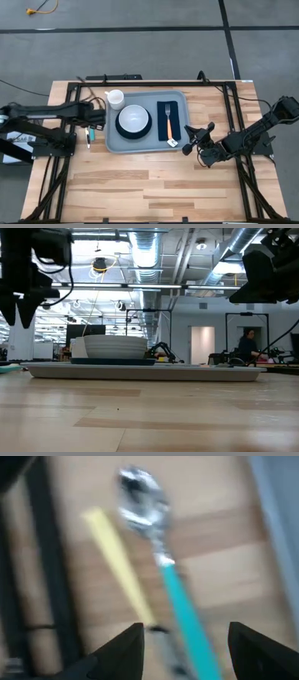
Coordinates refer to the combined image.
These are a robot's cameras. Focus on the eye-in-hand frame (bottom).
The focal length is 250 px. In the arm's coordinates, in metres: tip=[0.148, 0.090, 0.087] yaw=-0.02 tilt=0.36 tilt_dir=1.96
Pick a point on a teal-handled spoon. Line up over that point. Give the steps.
Teal-handled spoon: at (176, 604)
Where the gripper would land: (196, 610)
Gap right in the picture ~ -0.018 m
Gap up in the picture ~ 0.006 m
Picture right, in the arm's axes = (cos(yaw), sin(yaw)) = (cos(-0.02), sin(-0.02)) = (1.000, -0.020)
Picture up, in the arm's axes = (-sin(yaw), cos(yaw)) = (0.020, 1.000)
Move = gap right * picture right + gap up * picture up = -0.018 * (1.000, -0.020) + 0.006 * (0.020, 1.000) = (-0.018, 0.006) m
Target = tip + move = (0.148, 0.090) + (-0.018, 0.006) = (0.130, 0.096) m
Distance to move = sqrt((-0.018)**2 + 0.006**2) = 0.019 m
Already lined up (within 0.02 m)? 0.019 < 0.02, so yes
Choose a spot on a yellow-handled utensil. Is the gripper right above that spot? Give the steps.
Yellow-handled utensil: at (120, 565)
Where the gripper would land: (196, 610)
Gap right in the picture ~ -0.067 m
Gap up in the picture ~ 0.040 m
Picture right, in the arm's axes = (cos(yaw), sin(yaw)) = (cos(-0.02), sin(-0.02)) = (1.000, -0.020)
Picture up, in the arm's axes = (-sin(yaw), cos(yaw)) = (0.020, 1.000)
Move = gap right * picture right + gap up * picture up = -0.067 * (1.000, -0.020) + 0.040 * (0.020, 1.000) = (-0.066, 0.041) m
Target = tip + move = (0.148, 0.090) + (-0.066, 0.041) = (0.082, 0.131) m
Distance to move = sqrt((-0.066)**2 + 0.041**2) = 0.078 m
Lined up (within 0.02 m)? 0.078 >= 0.02, so no
